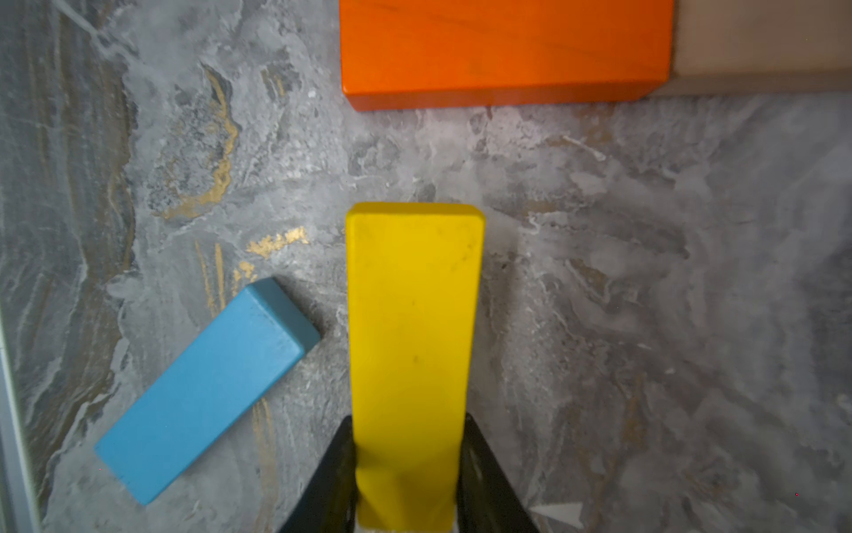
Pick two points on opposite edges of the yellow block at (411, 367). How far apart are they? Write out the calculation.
Actual size ~ 2.9 cm
Opposite edges: (350, 367), (469, 368)
Size in the image = sqrt((469 - 350)**2 + (368 - 367)**2) = 119 px
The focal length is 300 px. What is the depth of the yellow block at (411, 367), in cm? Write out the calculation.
Depth = focal length * actual size / size in the image = 300 * 2.9 / 119 = 7.3 cm
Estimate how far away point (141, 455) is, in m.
0.11
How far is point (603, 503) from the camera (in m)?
0.11
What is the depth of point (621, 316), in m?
0.10
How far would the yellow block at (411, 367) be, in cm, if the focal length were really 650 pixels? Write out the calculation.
Depth = focal length * actual size / size in the image = 650 * 2.9 / 119 = 15.8 cm
